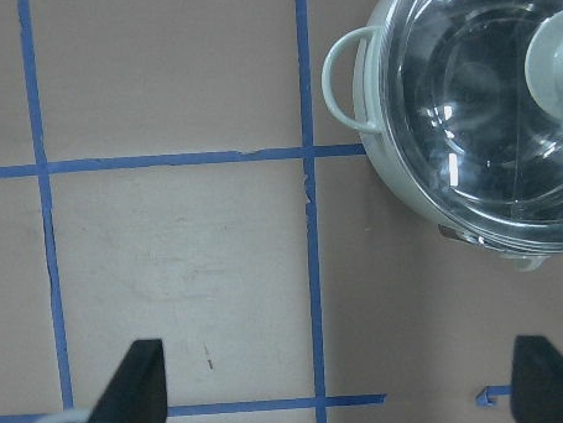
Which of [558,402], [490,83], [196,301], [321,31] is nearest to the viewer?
[558,402]

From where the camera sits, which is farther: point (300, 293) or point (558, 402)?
point (300, 293)

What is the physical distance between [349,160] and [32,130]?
28.2cm

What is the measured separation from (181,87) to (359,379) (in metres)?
0.32

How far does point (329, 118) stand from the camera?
0.51m

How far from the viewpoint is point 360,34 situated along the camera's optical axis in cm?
38.4

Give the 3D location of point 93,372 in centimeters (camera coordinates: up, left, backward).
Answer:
(-15.2, 17.6, -54.7)

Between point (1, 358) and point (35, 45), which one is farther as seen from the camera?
point (1, 358)

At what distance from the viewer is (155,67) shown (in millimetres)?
510

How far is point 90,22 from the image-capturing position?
1.658 ft

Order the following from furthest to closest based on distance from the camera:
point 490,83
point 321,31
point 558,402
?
point 321,31 > point 490,83 > point 558,402

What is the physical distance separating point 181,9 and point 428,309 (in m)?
0.35

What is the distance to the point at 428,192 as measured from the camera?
0.38 metres

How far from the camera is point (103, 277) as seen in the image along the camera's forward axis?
1.756 feet

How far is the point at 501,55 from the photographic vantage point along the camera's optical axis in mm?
453

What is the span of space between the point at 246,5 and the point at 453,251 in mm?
287

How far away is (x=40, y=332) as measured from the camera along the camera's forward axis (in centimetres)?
54.2

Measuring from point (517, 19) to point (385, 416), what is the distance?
1.215 feet

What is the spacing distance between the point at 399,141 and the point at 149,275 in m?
0.27

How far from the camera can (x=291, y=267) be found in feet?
1.75

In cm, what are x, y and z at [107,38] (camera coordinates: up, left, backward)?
(15.0, 15.1, -50.7)

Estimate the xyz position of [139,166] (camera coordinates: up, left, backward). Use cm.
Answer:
(4.0, 12.7, -52.1)

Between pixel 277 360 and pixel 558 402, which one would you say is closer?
pixel 558 402
